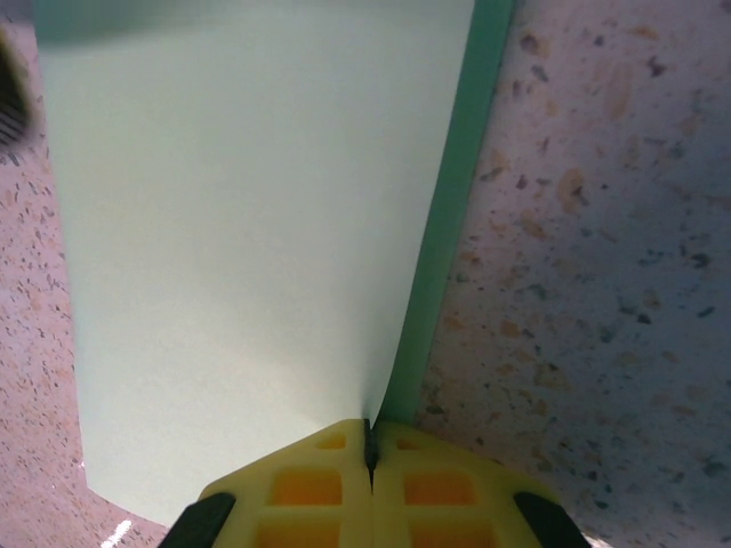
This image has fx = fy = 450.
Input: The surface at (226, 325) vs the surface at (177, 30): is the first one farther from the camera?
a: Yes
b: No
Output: a
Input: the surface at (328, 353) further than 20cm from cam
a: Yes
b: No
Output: b
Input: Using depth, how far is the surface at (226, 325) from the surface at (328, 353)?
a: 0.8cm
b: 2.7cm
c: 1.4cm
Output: b
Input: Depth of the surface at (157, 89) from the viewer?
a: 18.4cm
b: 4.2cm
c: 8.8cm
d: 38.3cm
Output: c
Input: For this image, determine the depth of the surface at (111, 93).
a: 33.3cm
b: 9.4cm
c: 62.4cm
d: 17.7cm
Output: b
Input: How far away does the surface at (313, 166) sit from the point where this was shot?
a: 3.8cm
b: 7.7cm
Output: b
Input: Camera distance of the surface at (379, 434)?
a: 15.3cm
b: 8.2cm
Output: b
